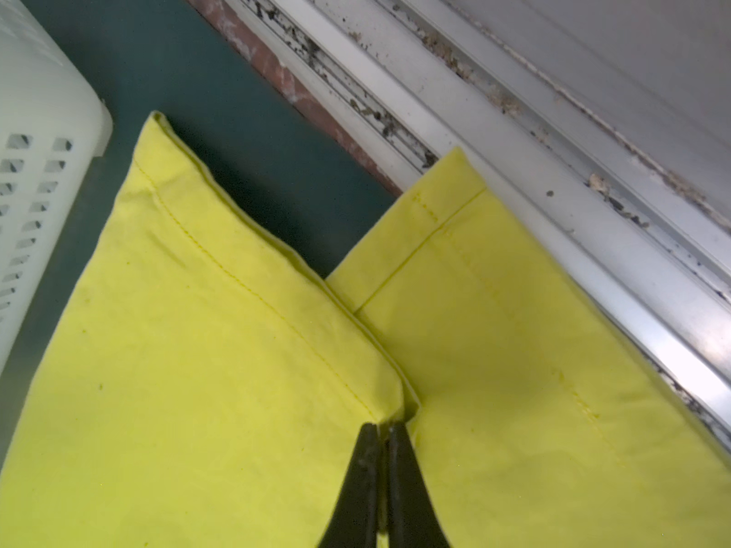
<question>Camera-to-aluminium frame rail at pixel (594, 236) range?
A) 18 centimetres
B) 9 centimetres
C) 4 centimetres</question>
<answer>B)</answer>
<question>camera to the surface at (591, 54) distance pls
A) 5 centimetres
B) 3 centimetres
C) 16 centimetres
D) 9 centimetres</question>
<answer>D)</answer>
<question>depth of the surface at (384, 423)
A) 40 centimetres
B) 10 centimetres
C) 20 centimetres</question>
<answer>B)</answer>
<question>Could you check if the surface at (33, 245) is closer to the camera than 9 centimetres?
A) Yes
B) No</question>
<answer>B)</answer>
